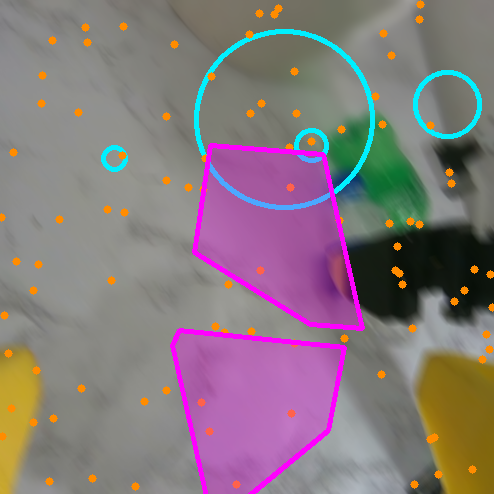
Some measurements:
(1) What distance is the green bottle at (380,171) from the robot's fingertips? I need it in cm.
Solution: 32.2 cm
